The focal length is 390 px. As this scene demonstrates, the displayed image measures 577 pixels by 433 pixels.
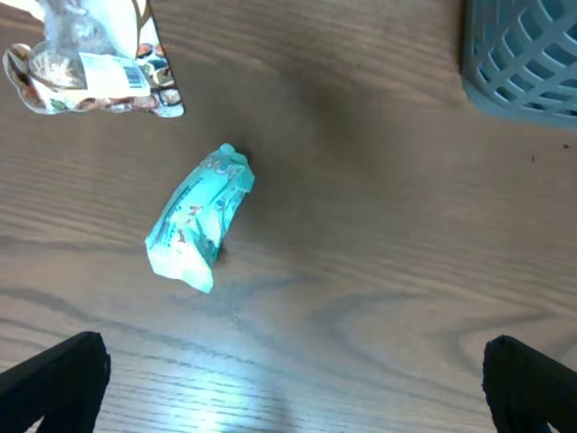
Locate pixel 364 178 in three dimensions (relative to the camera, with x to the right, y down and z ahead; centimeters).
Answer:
(7.0, -3.5, 36.0)

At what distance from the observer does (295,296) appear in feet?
1.11

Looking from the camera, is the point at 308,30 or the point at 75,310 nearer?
the point at 75,310

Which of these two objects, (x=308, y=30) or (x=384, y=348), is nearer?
(x=384, y=348)

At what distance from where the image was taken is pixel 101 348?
94 mm

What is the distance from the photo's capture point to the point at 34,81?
30.9 centimetres

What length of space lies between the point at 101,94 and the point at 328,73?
0.667 feet

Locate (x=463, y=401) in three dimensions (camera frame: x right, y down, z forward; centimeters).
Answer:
(15.1, 16.0, 33.3)

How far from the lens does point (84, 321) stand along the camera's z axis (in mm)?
323

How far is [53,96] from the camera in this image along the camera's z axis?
312 mm

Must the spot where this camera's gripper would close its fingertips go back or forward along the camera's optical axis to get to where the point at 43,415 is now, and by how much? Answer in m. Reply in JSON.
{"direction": "back", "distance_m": 0.020}

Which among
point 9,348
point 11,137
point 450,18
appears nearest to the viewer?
point 9,348

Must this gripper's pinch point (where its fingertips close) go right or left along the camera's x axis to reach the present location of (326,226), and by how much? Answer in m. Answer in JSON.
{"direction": "right", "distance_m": 0.033}

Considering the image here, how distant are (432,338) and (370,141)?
186 millimetres

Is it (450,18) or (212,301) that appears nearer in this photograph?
(212,301)

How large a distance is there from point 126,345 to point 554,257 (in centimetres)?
39.1

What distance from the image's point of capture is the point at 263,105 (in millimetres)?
365

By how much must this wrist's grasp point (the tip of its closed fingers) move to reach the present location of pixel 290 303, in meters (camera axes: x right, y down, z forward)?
(0.001, 0.041, 0.241)

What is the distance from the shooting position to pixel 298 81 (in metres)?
0.37

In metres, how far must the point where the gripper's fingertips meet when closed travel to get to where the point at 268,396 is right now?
0.26

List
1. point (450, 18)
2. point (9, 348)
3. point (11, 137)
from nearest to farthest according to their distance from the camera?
point (9, 348), point (11, 137), point (450, 18)

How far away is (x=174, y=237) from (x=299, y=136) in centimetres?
15.0

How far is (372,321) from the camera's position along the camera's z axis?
339 millimetres

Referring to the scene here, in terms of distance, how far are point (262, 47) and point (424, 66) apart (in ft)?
0.53

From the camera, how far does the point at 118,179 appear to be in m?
0.34

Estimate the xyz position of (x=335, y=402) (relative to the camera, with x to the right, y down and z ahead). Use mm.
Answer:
(40, 156, 326)

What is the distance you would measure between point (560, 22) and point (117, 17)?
350 mm
